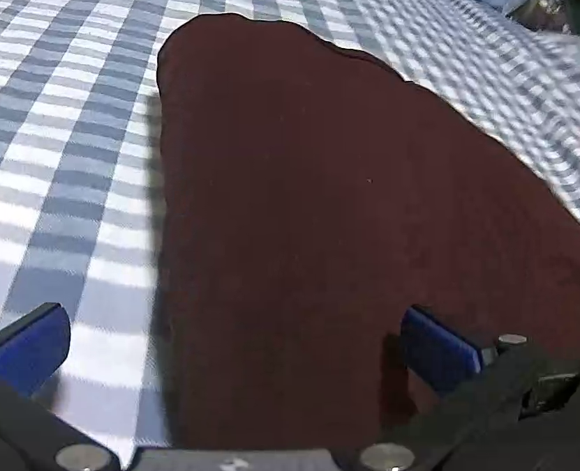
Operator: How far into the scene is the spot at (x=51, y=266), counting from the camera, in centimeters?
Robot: I'd estimate 22.1 centimeters.
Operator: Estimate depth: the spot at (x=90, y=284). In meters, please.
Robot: Its depth is about 0.222 meters.
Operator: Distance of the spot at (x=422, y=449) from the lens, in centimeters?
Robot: Somewhere near 6.8 centimeters.
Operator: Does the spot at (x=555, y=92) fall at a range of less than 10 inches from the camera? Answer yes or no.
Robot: No.
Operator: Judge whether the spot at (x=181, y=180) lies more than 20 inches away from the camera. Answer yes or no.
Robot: No.
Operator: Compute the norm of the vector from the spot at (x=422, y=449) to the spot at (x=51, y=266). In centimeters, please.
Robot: Looks like 20.0 centimeters.
